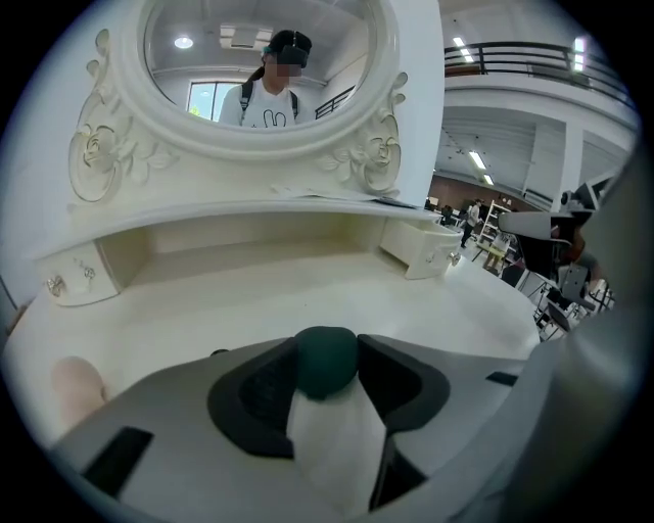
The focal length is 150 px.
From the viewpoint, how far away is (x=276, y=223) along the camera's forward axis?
257 millimetres

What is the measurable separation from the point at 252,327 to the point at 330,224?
0.778 ft

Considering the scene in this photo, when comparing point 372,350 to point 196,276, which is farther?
point 196,276

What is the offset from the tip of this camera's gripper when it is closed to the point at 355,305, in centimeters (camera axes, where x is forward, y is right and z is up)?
(5.0, 2.4, 0.1)

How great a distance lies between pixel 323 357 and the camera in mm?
83

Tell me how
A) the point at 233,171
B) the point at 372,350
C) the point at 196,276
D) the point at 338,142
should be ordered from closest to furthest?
the point at 372,350 < the point at 196,276 < the point at 233,171 < the point at 338,142

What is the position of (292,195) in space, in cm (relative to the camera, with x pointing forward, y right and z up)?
(17.3, -3.9, 7.4)

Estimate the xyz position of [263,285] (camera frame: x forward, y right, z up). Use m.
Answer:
(0.169, -0.072, -0.032)

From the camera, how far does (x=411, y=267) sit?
209mm

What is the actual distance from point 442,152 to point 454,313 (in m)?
5.04

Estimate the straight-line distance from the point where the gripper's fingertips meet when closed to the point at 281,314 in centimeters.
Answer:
5.7

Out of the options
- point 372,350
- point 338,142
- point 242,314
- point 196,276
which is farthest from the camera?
point 338,142

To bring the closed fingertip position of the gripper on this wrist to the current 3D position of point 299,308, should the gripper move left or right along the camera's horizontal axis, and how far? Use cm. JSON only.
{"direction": "left", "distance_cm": 3.3}

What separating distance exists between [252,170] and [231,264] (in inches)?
5.77

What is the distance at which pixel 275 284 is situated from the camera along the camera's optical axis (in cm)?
17.3

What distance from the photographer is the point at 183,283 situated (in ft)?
0.47

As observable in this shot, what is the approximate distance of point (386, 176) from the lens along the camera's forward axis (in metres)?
0.33

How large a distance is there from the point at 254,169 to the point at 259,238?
4.54 inches

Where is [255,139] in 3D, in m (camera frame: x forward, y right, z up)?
(0.180, -0.101, 0.173)

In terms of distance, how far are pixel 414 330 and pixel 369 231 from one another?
7.18 inches

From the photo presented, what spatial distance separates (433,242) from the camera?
191mm

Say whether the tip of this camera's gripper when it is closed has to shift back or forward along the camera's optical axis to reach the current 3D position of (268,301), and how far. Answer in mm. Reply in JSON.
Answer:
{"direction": "forward", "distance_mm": 39}

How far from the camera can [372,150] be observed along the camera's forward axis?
0.27 metres

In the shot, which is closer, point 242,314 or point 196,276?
point 242,314

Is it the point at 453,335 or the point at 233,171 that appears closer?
the point at 453,335

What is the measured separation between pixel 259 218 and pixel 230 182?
0.238 feet

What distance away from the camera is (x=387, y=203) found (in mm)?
246
